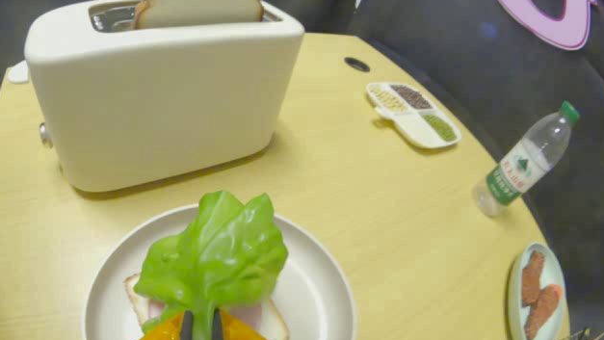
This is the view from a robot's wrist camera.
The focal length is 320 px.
[INFO] measured depth of the leafy greens at (217, 253): 140 mm
[INFO] farther from lens, the round wooden table at (411, 222) or the cream toaster at (161, 92): the round wooden table
[INFO] viewer distance to the round white plate at (325, 290): 242 mm
[INFO] measured depth of pixel (123, 262): 194 mm
[INFO] camera range to pixel (416, 233): 341 mm
[INFO] measured distance the round white plate at (325, 290) to the leafy greens at (217, 253): 136 mm
[INFO] distance to pixel (430, 102) minus distance to pixel (91, 240): 338 mm
[INFO] Euclidean the cream toaster at (161, 92)–the round wooden table at (411, 222): 301 mm
